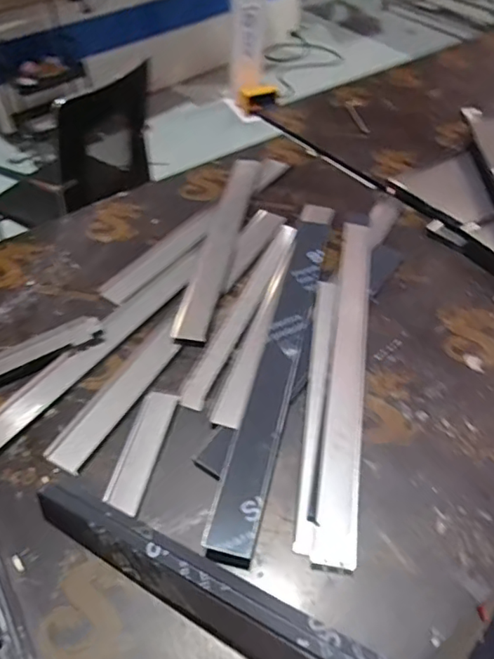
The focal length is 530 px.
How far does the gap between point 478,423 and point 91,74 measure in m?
2.429

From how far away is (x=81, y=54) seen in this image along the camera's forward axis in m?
2.508

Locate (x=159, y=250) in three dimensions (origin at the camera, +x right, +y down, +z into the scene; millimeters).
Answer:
(-203, -184, 1229)

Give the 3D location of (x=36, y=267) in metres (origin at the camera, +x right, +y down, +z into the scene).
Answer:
(-0.479, -0.141, 1.199)

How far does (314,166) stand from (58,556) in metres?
1.094

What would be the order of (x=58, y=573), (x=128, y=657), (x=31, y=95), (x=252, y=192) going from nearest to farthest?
(x=128, y=657) < (x=58, y=573) < (x=252, y=192) < (x=31, y=95)

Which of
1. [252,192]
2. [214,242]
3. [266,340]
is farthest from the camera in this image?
[252,192]

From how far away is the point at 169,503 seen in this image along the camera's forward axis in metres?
0.846

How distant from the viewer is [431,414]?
3.043ft

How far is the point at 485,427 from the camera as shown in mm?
905

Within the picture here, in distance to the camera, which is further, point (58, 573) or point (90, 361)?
point (90, 361)

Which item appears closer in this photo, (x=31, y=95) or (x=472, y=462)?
(x=472, y=462)

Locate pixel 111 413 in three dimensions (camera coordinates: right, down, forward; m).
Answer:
(-0.244, 0.151, 0.951)

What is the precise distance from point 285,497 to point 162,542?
8.46 inches

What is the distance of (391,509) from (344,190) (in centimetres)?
85.9

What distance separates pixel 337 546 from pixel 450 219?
829 mm

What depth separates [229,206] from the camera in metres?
1.276

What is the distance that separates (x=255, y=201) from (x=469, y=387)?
694 mm

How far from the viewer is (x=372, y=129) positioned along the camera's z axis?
5.216 feet

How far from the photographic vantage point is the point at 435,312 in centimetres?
109.7

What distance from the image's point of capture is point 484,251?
114.4 centimetres

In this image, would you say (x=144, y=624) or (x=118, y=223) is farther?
(x=118, y=223)

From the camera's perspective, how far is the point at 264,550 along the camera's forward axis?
78.4 centimetres
